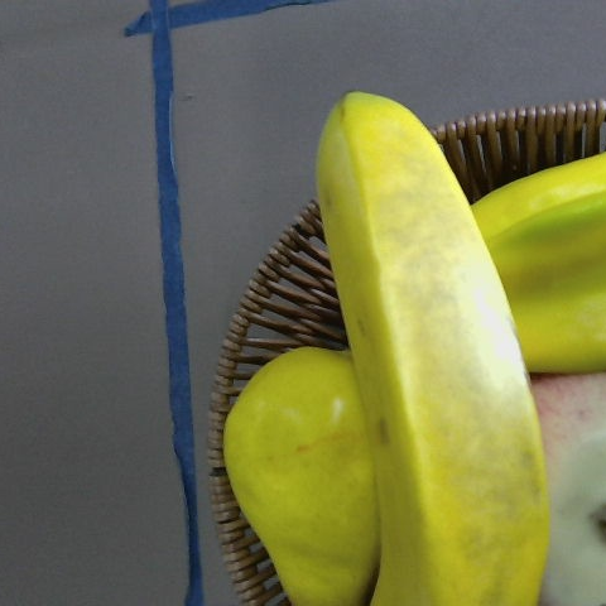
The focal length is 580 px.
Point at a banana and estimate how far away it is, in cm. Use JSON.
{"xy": [448, 403], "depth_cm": 13.6}
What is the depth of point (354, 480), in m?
0.16
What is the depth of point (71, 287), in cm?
26.7
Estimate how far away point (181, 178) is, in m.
0.26
